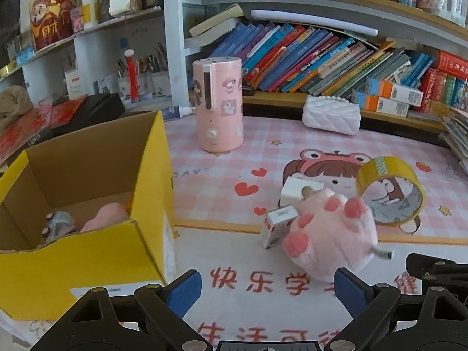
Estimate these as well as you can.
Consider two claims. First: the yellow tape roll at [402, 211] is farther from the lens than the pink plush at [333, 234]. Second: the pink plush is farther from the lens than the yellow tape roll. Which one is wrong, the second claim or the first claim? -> the second claim
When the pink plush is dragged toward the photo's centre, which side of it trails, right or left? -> right
